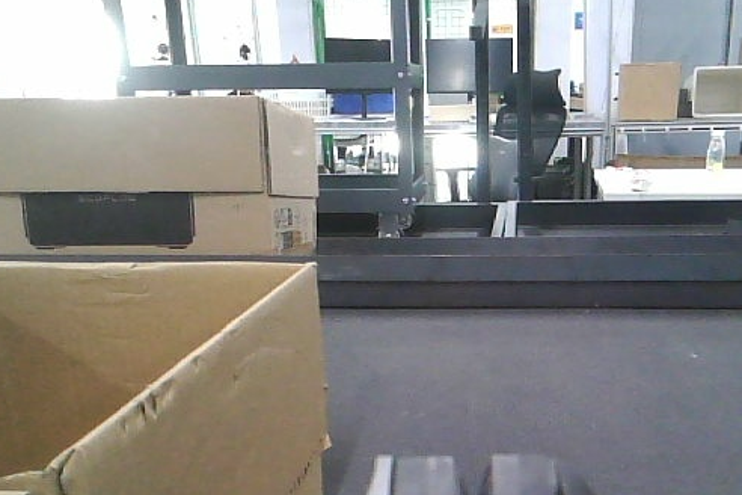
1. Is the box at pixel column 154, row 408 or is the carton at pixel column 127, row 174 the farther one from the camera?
The carton is further away.
